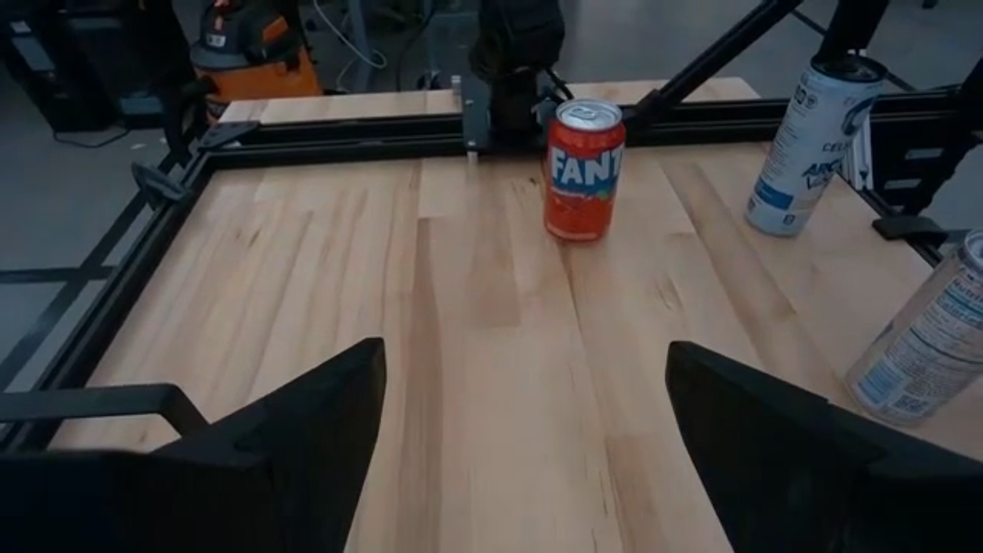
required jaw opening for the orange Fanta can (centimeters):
6.3
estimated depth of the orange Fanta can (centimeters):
41.9
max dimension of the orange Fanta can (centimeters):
12.5
